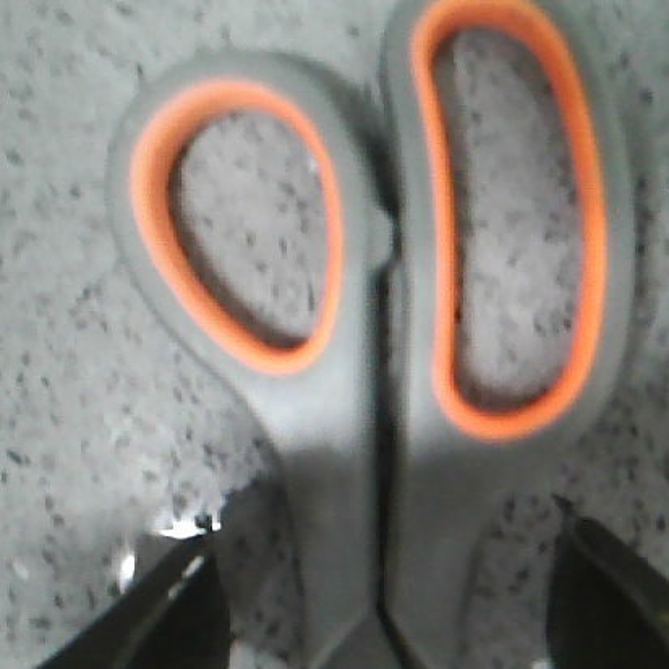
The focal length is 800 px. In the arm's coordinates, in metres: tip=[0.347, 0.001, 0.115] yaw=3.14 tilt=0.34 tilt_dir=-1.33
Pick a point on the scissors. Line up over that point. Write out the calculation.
Scissors: pixel (374, 488)
Going straight down, the gripper lands at: (403, 588)
Gap right in the image ≈ -0.004 m
Gap up in the image ≈ 0.014 m
Image right, in the arm's axes = (cos(yaw), sin(yaw)) = (cos(3.14), sin(3.14)) = (-1.000, 0.002)
Image up, in the arm's axes = (-sin(yaw), cos(yaw)) = (-0.002, -1.000)
Move = gap right * image right + gap up * image up = -0.004 * (-1.000, 0.002) + 0.014 * (-0.002, -1.000) = (0.004, -0.014) m
Goal = tip + move = (0.347, 0.001) + (0.004, -0.014) = (0.351, -0.013) m
Length of the move = sqrt(0.004^2 + (-0.014)^2) = 0.015 m
Already lined up (within 0.02 m)? 0.015 < 0.02, so yes
